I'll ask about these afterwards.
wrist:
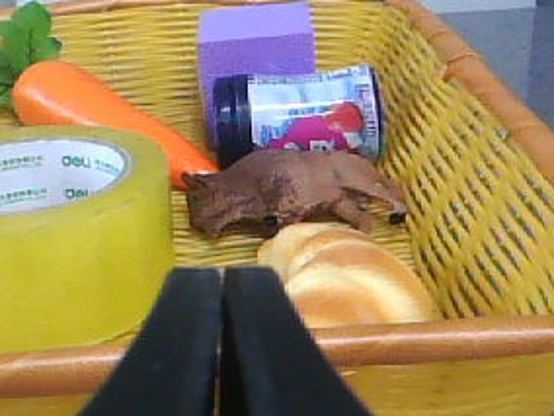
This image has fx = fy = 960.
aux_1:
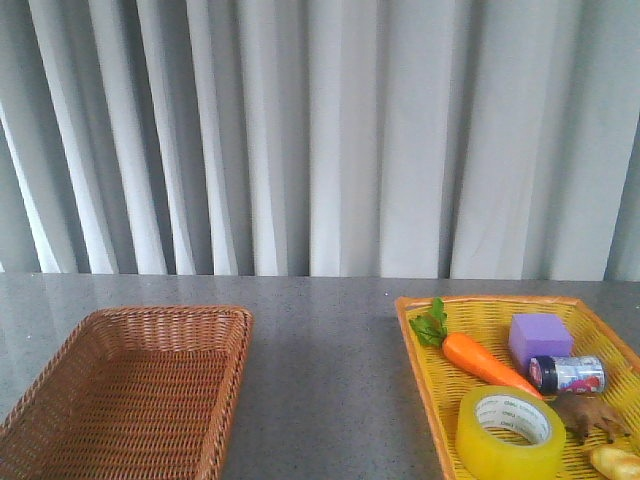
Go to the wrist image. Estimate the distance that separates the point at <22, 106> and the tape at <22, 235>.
roughly 196 mm

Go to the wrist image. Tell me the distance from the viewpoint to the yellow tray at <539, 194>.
roughly 313 mm

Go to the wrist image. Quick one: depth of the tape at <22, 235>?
roughly 311 mm

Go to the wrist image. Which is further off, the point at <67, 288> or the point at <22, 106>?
the point at <22, 106>

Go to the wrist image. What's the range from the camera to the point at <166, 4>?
roughly 551 mm

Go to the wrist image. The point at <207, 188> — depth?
roughly 414 mm

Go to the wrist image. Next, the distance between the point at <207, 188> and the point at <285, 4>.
roughly 146 mm

